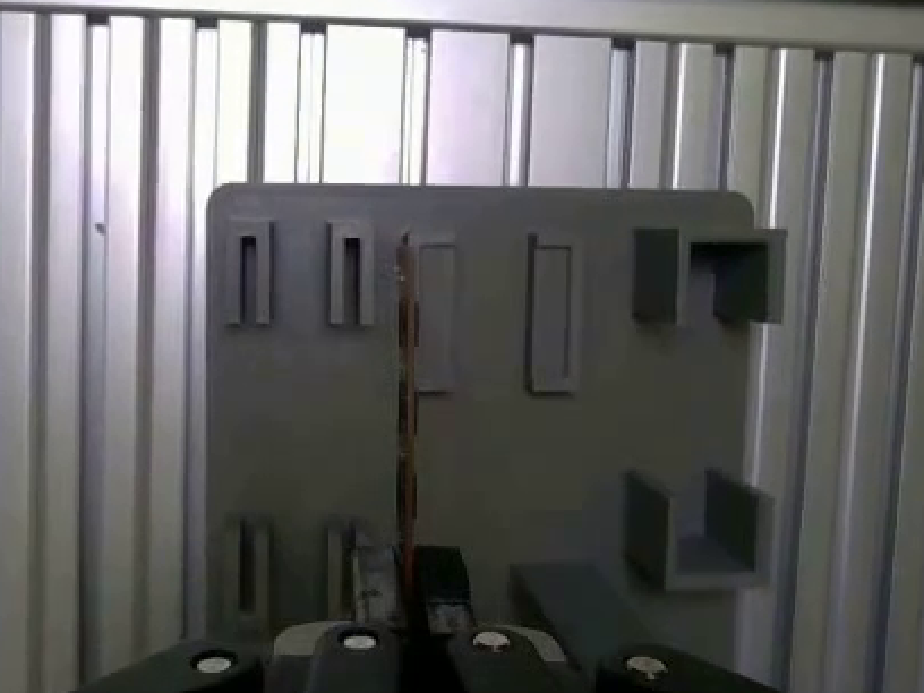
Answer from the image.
[request] How wide is the corner holder at column 707, row 542 from the gripper's point of view?
[reply] 51mm.
[request] the depth at the corner holder at column 707, row 542?
[reply] 337mm.
